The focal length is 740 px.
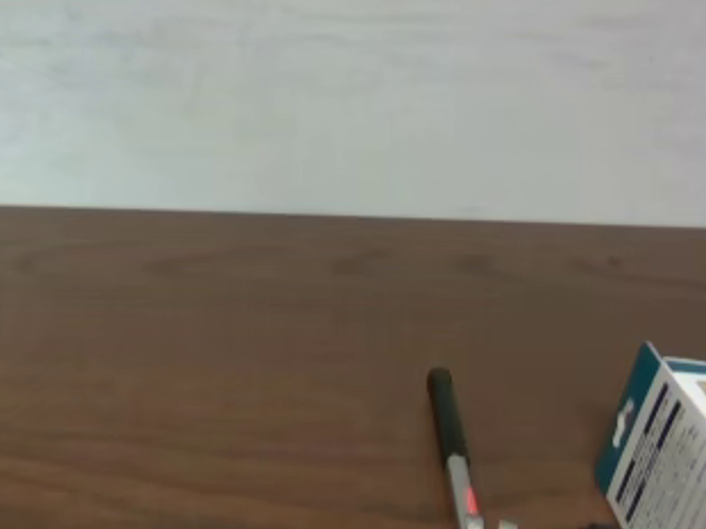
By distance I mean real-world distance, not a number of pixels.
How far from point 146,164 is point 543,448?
0.388 m

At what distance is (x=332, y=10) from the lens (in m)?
0.556

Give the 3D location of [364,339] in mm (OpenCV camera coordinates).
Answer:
(5, 46, 460)

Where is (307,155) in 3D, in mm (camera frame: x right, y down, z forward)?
(-39, -88, 606)

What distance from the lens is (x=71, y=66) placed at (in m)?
0.564

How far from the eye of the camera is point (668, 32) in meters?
0.574

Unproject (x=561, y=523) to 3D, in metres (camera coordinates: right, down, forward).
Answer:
(0.089, 0.114, 0.338)

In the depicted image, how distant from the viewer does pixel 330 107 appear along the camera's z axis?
589 millimetres

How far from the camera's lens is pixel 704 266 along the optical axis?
582mm

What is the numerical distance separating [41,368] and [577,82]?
0.431 m

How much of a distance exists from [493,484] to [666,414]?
83 millimetres

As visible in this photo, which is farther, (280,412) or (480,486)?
(280,412)

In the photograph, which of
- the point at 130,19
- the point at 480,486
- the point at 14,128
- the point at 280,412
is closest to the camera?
the point at 480,486

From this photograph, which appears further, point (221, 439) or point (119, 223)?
point (119, 223)

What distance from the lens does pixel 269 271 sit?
0.534 meters

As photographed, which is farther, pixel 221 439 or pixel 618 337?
pixel 618 337

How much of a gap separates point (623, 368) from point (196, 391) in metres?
0.244

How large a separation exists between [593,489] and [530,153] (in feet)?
1.035

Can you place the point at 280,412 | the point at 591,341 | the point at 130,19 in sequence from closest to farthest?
the point at 280,412 → the point at 591,341 → the point at 130,19

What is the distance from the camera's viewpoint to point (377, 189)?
62.2 centimetres

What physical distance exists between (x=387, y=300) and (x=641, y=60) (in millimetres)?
256

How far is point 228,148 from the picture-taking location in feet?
1.972

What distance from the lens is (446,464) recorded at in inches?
14.04
